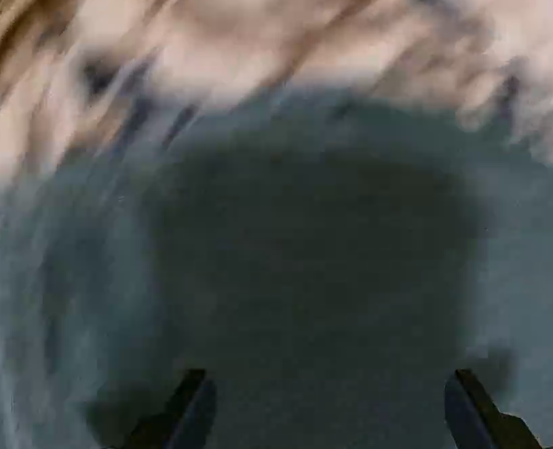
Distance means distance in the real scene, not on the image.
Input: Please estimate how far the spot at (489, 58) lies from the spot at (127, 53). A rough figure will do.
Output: approx. 0.20 m
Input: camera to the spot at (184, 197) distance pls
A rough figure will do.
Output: approx. 0.18 m
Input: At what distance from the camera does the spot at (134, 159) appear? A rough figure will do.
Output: approx. 0.18 m
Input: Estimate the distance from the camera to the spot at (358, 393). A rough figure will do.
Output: approx. 0.17 m
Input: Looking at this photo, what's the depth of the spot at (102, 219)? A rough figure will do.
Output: approx. 0.17 m
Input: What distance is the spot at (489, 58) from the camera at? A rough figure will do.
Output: approx. 0.20 m
